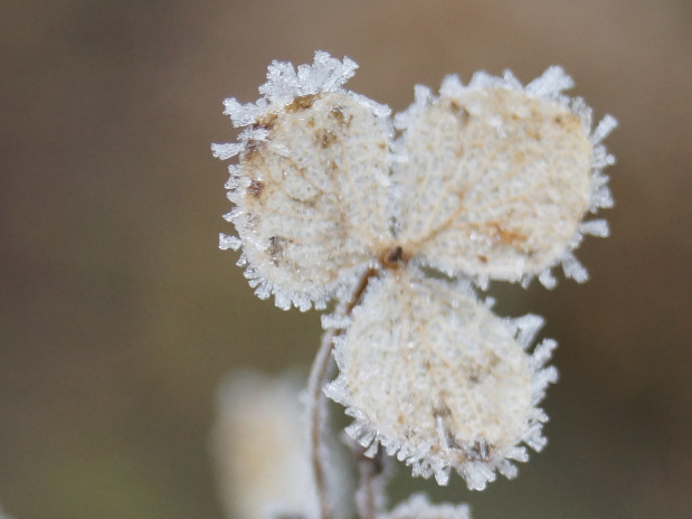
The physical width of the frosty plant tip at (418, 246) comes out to 1.8 centimeters.
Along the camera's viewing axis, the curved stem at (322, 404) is 8.8 centimeters out.
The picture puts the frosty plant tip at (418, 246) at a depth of 8.1 centimeters.
